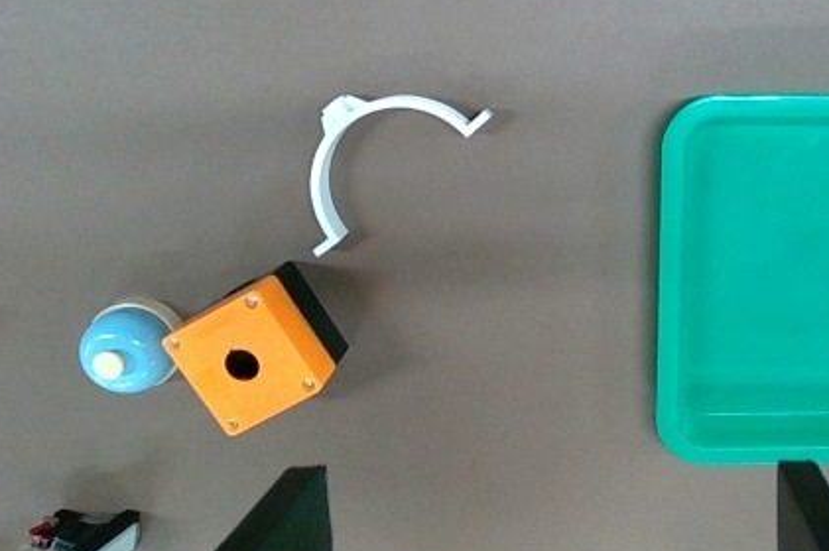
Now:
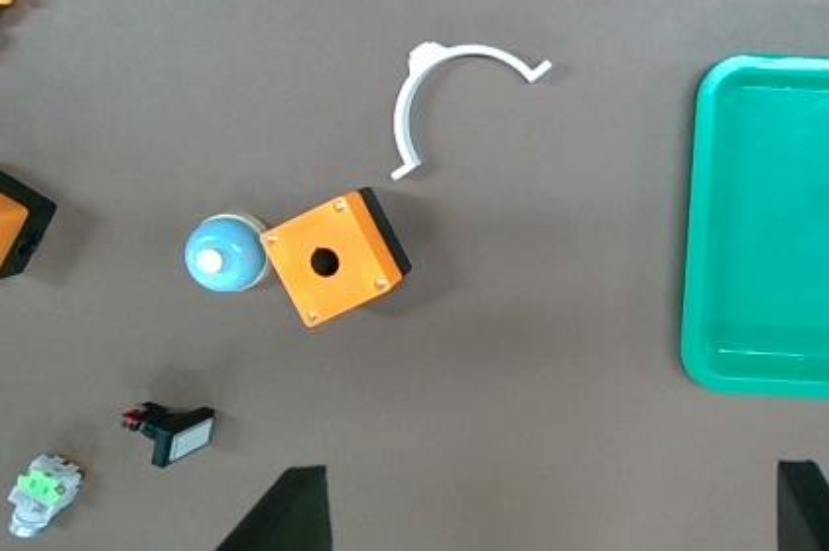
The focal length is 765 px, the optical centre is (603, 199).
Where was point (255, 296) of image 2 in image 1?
[168, 392]
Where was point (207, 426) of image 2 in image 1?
[131, 533]
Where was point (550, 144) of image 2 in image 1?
[496, 202]
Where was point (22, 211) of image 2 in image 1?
out of view
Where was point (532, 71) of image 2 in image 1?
[469, 124]
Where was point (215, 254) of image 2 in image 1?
[115, 357]
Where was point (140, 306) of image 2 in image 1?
[38, 407]
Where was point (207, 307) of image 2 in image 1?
[116, 407]
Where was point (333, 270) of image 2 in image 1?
[253, 373]
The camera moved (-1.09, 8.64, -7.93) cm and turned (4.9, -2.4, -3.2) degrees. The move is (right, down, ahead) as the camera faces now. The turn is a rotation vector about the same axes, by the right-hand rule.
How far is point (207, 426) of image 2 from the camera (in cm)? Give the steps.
In image 1: (131, 533)
Lens distortion: small
Without the rotation = (131, 533) rotated by (-4.9, 2.4, 3.2) degrees = (137, 577)
Disparity in y = 577 - 426 = 151 px
Pixels from centre = 577 - 199 = 378 px
Depth = (focal length * move down - pixels from centre * move ahead) / disparity = (765 * 8.64 - 378 * (-7.93)) / 151 = (6609.6 - (-2997.54)) / 151 = 9607.14 / 151 = 63.6 cm
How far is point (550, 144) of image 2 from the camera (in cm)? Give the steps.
In image 1: (496, 202)
Lens distortion: small
Without the rotation = (496, 202) rotated by (-4.9, 2.4, 3.2) degrees = (526, 262)
Disparity in y = 262 - 144 = 118 px
Pixels from centre = 262 - 199 = 63 px
Depth = (focal length * move down - pixels from centre * move ahead) / disparity = (765 * 8.64 - 63 * (-7.93)) / 118 = (6609.6 - (-499.59)) / 118 = 7109.19 / 118 = 60.2 cm
